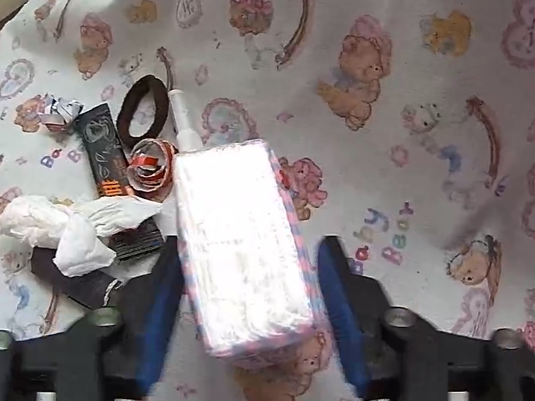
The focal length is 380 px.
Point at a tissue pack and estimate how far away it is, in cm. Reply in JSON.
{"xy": [251, 281], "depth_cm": 9.1}
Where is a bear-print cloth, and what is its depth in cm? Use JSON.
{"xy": [471, 19], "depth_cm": 10.6}
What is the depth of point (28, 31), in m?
0.233
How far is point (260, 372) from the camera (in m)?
0.125
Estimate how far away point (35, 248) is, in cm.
14.7
